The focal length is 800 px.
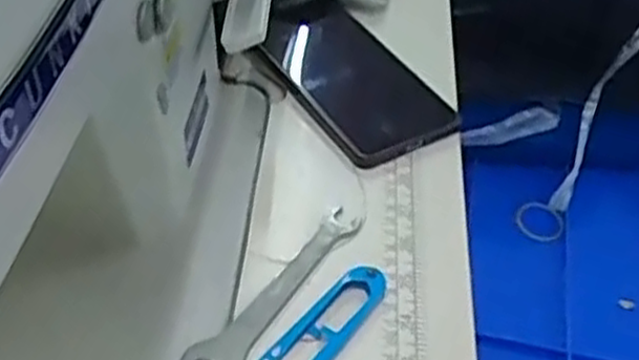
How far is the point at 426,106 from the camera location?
1.692 ft

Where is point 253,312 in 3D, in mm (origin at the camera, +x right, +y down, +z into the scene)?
(-33, 66, 399)

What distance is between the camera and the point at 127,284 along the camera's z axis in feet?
1.318

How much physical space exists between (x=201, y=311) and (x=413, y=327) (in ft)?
0.349

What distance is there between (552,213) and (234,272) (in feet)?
1.636

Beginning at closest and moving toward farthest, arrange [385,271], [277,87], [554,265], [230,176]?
[385,271] → [230,176] → [277,87] → [554,265]

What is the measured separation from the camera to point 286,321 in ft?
1.293

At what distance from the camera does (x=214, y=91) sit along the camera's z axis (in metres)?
0.524

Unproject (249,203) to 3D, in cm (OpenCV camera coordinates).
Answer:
(-4.0, 1.3, 45.8)

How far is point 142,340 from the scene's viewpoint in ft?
1.274

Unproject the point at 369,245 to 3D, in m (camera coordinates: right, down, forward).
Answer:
(0.027, 0.035, 0.434)

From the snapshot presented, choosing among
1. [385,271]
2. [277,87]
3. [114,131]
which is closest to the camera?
[114,131]

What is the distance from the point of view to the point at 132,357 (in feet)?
1.247

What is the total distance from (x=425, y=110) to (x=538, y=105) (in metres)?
0.377

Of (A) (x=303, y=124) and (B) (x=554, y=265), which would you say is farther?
(B) (x=554, y=265)

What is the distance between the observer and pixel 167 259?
42.3 centimetres

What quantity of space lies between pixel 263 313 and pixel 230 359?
0.031 metres

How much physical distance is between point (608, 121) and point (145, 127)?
2.011 feet

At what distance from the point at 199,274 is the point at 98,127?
99 mm

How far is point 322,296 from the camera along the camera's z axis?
405 mm

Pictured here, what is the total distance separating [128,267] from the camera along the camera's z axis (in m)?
0.407

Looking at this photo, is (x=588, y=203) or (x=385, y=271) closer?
(x=385, y=271)
